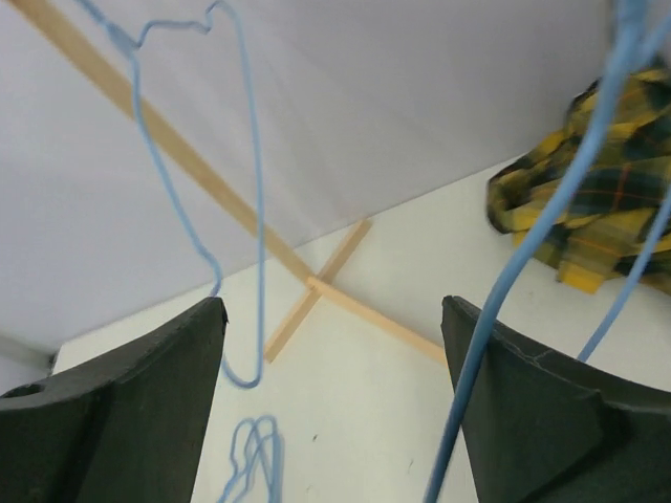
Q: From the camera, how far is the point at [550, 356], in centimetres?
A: 9.4 centimetres
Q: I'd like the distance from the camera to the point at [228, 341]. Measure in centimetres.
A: 76.3 centimetres
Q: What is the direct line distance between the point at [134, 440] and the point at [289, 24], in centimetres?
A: 52.4 centimetres
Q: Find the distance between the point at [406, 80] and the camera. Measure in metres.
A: 0.582 metres
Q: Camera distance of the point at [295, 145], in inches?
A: 25.4 inches
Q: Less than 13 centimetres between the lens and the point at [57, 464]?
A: Yes
